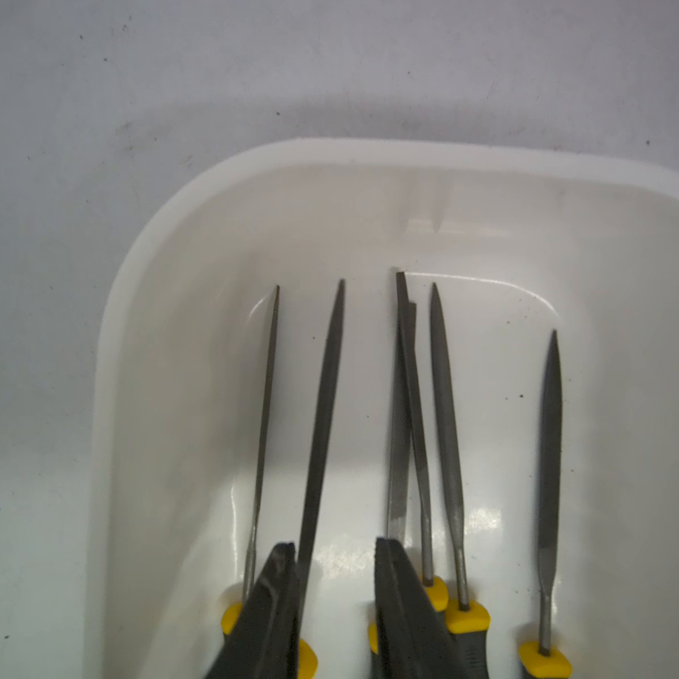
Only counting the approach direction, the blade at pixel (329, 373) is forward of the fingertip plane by 6.5 centimetres.
